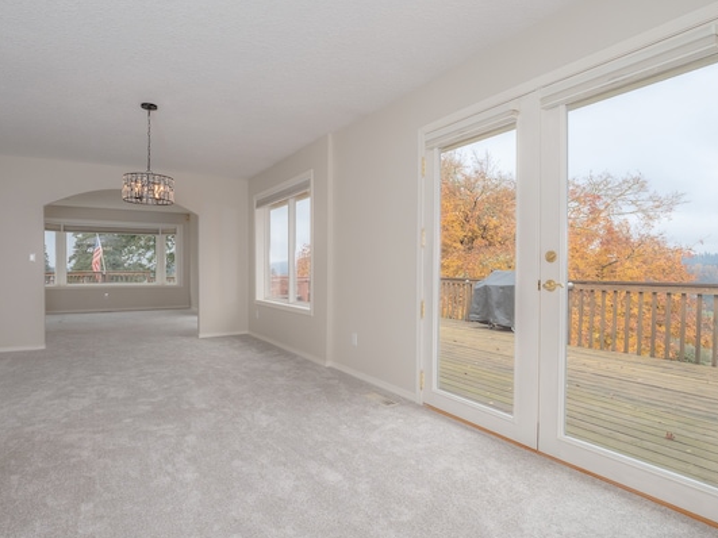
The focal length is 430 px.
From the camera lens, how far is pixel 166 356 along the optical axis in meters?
5.01

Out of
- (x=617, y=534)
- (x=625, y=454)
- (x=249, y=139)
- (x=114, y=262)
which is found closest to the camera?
(x=617, y=534)

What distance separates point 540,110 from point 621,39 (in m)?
0.48

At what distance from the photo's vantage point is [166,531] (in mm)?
1682

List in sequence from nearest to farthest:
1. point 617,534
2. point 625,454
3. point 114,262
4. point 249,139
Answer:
point 617,534 → point 625,454 → point 249,139 → point 114,262

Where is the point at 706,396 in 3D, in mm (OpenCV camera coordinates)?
(1923, 708, 2520)

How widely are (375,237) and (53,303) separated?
340 inches

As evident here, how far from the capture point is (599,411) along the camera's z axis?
2784mm

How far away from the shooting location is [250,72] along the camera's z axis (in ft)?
10.1

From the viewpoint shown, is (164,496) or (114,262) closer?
(164,496)

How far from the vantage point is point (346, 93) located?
11.5 feet

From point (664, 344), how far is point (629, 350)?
25 centimetres

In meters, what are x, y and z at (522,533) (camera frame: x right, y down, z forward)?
(0.64, 1.04, 1.75)

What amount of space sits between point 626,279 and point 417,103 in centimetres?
197

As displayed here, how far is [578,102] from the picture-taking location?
237 cm

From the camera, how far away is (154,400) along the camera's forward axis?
131 inches

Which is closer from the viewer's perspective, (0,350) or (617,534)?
(617,534)

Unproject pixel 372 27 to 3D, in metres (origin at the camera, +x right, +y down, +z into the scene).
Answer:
(0.08, -1.42, 2.54)

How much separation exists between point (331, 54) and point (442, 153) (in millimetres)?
1069

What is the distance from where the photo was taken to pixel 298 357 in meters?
4.99

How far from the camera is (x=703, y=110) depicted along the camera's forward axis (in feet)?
6.41

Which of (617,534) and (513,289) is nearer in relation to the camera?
(617,534)

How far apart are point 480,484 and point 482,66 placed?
2478 mm
